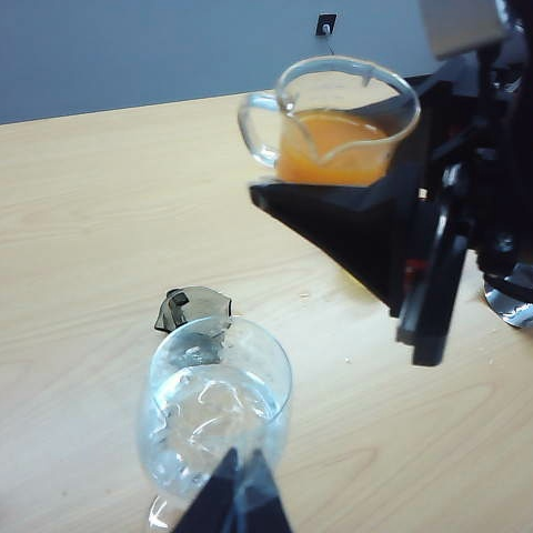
Q1. how much up/down does the arm need to go, in the gripper's own frame, to face the orange juice @ x=332, y=150 straight on
A1. up by 22 mm

Q2. Must the end effector translate rightward to align with the orange juice @ x=332, y=150? Write 1 for yes and 0 for no.
A2. 1

Q3. How far forward of the tool tip is the orange juice @ x=332, y=150, along the tool axis?
A3. 138 mm

